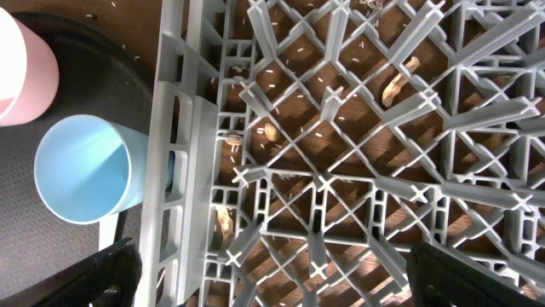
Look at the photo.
| hand lateral shift for the cup at (91, 153) | 15.3 centimetres left |
| end effector to the cup at (91, 153) axial | 13.9 centimetres |
